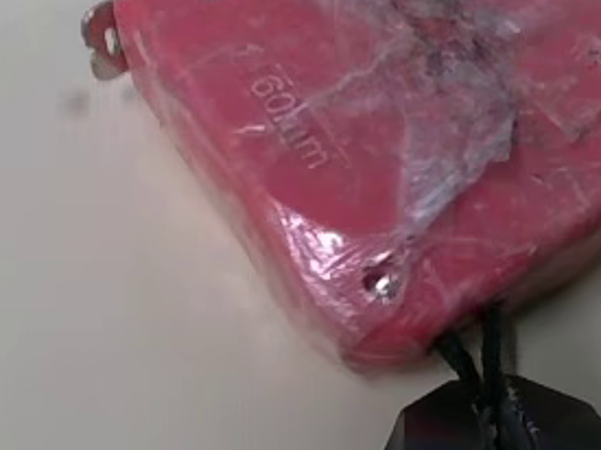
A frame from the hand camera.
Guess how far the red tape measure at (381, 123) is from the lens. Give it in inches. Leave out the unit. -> 3.9
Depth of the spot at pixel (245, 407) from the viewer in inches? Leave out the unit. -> 3.8
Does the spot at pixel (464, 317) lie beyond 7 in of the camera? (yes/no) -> No.
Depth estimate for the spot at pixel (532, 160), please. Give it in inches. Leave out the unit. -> 3.8
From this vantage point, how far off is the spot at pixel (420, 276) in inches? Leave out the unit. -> 3.6
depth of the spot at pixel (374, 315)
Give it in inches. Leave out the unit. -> 3.5
